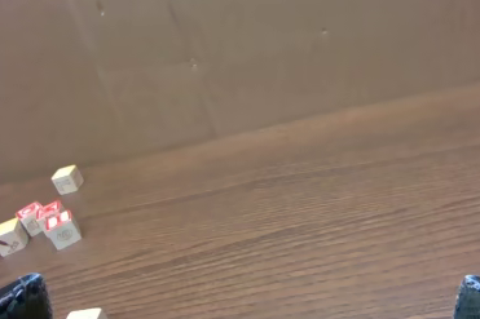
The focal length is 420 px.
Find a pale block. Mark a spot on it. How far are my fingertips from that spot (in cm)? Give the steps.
Where the fingertips would meet: pixel (249, 298), depth: about 9.5 cm
Pale block: pixel (10, 238), depth: about 50.7 cm
Forward = object depth - fingertip depth = 50.7 - 9.5 = 41.2 cm
Right of the fingertips: about -29.1 cm
Down from the fingertips: about 8.0 cm
Distance = sqrt(forward^2 + right^2 + down^2) = sqrt(41.2^2 + (-29.1)^2 + 8.0^2) = 51.1 cm
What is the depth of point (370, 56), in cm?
57.5
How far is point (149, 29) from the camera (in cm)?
59.3
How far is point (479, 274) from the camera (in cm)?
29.9
